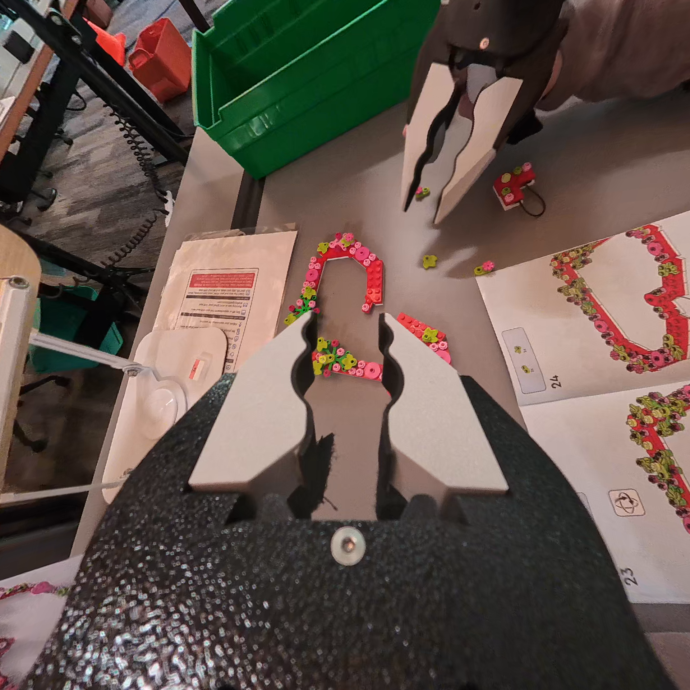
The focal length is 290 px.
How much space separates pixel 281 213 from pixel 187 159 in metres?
0.276

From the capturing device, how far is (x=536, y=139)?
0.290 m

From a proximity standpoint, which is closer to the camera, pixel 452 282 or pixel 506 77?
pixel 506 77

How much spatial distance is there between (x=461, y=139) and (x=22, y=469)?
268.9cm

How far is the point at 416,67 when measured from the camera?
0.740 feet

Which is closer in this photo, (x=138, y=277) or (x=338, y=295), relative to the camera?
(x=338, y=295)

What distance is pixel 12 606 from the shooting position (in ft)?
0.862

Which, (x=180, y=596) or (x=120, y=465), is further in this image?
(x=120, y=465)

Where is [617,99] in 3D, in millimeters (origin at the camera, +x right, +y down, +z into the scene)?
(255, -230, 271)

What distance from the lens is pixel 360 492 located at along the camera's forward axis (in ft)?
0.858

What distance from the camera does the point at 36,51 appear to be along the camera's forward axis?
116.3 centimetres

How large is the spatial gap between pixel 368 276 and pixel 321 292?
62 millimetres

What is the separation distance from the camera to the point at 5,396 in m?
0.219

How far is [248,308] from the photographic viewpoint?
0.368 meters

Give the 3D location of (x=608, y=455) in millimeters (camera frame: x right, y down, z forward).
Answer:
(187, 78, 206)

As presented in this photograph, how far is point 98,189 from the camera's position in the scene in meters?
2.355

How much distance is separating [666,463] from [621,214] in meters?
0.197
